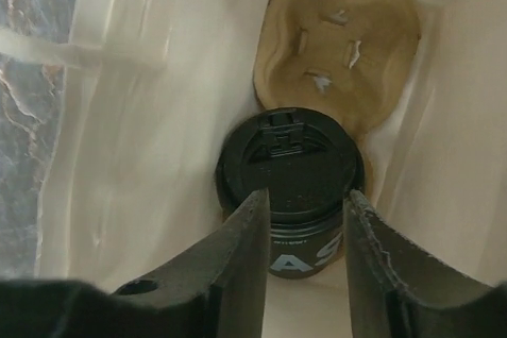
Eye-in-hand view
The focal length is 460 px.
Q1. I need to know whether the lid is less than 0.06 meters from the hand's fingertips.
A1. no

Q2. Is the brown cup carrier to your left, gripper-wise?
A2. no

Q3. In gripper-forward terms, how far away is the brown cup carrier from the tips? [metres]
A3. 0.14 meters forward.

